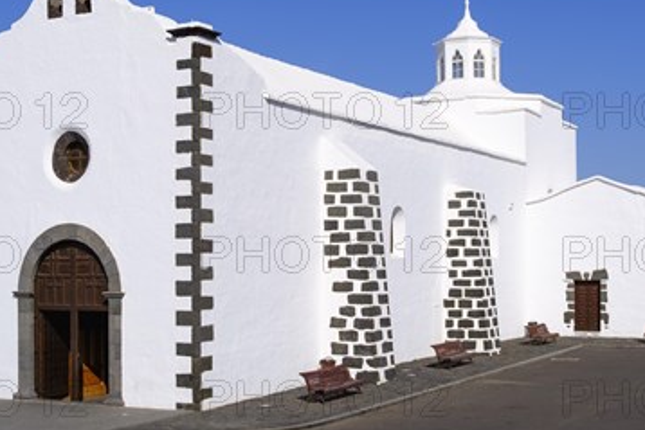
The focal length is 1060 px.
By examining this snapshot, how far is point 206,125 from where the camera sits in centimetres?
1781

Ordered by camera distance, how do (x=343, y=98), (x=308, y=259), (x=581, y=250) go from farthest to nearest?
1. (x=581, y=250)
2. (x=343, y=98)
3. (x=308, y=259)

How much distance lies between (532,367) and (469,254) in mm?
3762

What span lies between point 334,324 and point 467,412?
14.9 feet

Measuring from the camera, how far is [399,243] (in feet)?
80.4

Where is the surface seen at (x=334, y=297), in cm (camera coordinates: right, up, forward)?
(24, -165, 2132)

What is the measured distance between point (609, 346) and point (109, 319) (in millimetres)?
15781

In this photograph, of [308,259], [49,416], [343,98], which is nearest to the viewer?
[49,416]

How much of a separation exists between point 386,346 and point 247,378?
3540 millimetres

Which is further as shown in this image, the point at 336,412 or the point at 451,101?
the point at 451,101

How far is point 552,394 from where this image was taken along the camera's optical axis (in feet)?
63.8

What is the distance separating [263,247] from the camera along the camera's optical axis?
1944 centimetres

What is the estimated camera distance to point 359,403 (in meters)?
18.4

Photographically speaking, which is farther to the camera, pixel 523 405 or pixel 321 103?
pixel 321 103

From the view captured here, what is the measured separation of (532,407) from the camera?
17906mm

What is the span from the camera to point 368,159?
76.5ft

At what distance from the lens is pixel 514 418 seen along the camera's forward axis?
55.0 feet

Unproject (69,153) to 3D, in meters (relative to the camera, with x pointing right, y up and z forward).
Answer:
(-4.55, 1.11, 19.31)

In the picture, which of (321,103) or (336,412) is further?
(321,103)

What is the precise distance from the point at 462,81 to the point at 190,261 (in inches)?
758

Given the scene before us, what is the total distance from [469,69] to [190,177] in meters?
19.2

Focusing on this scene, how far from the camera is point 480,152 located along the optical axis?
29.0 meters

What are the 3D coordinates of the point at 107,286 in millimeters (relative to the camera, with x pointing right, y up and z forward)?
(-3718, -1238, 18655)
